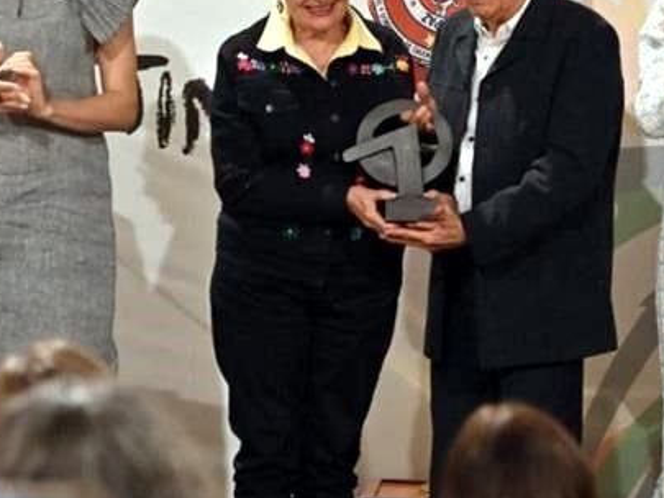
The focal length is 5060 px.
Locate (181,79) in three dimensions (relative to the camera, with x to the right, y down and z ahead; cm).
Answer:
(-34, -38, 1131)

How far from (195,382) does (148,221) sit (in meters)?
0.38

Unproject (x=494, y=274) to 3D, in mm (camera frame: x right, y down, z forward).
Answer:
(304, 48, 9480)

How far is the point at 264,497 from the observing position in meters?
9.63

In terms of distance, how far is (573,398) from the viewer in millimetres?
9627

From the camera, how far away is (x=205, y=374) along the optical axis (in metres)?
11.4

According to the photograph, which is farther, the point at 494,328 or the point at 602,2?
the point at 602,2

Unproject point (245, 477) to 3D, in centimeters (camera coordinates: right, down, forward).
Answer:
(-17, 44, 967)

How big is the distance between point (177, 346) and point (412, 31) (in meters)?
1.04

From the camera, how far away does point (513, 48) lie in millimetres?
9531

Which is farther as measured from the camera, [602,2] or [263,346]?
[602,2]

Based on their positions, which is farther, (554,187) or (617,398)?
(617,398)

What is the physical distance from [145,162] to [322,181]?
1958 mm

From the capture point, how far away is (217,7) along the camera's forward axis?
37.2 ft

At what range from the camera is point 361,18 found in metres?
9.81

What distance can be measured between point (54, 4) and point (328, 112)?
630 millimetres

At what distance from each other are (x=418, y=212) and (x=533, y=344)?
0.34 m

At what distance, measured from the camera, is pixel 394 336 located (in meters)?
11.5

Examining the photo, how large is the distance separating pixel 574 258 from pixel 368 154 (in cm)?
46

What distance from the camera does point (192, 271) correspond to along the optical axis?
450 inches

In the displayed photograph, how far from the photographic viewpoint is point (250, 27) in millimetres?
10347
